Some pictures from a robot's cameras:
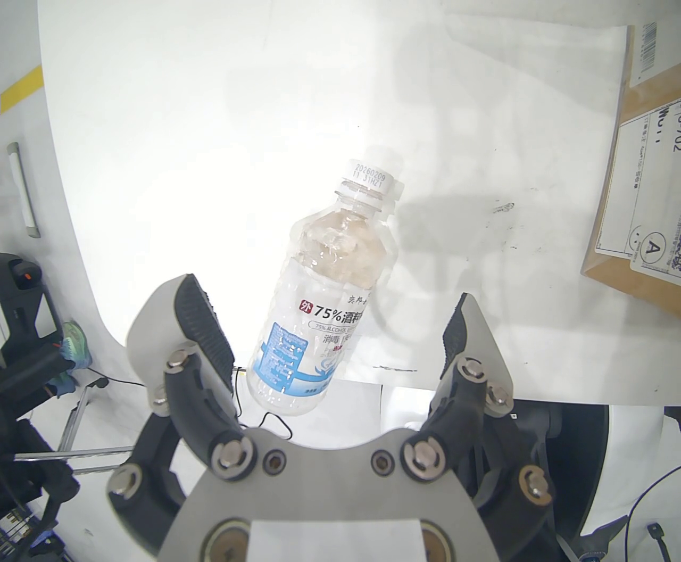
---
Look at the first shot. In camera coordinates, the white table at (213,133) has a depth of 0.204 meters.
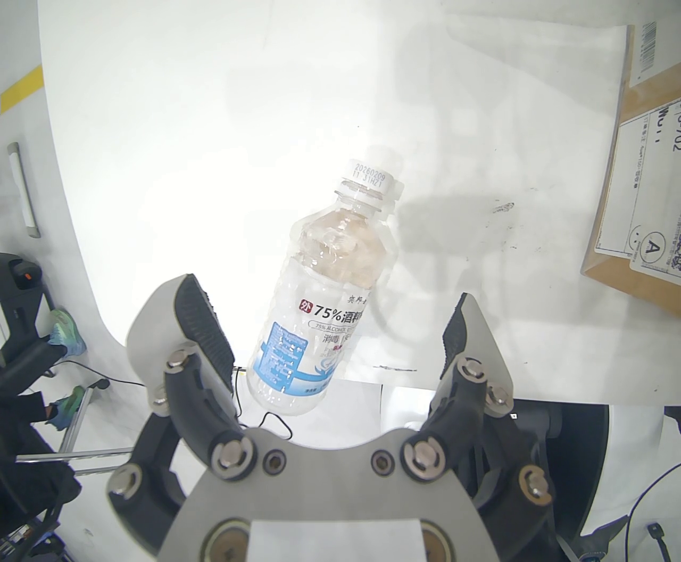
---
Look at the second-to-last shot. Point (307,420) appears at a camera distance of 1.051 meters.
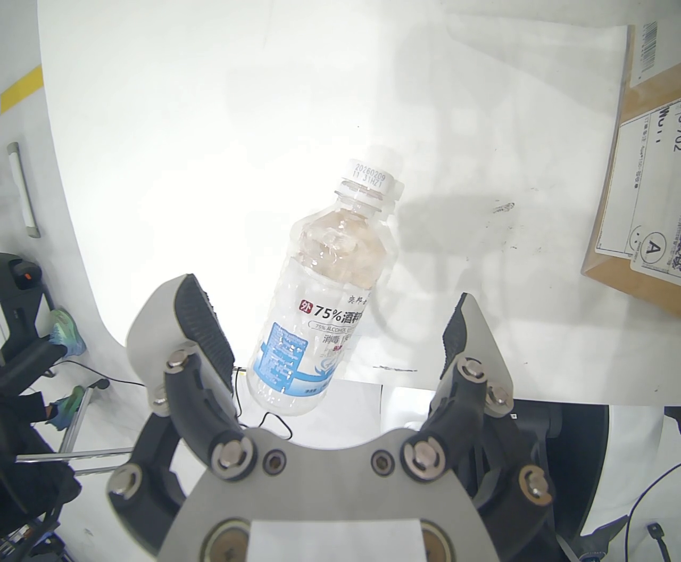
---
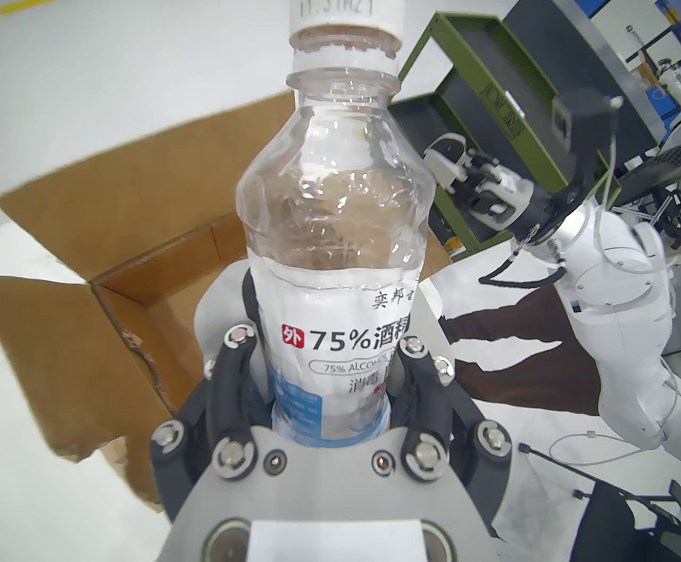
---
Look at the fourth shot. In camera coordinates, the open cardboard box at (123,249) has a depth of 0.285 meters.
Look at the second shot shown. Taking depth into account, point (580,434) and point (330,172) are 0.690 meters apart.
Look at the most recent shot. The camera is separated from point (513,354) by 1.434 meters.
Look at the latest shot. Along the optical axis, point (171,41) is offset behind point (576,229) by 0.981 meters.
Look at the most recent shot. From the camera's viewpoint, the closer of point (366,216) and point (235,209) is point (366,216).
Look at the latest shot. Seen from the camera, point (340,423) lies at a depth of 0.097 meters.
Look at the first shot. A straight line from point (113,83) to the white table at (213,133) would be 0.118 meters long.
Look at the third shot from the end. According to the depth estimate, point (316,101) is 0.184 meters from the camera.
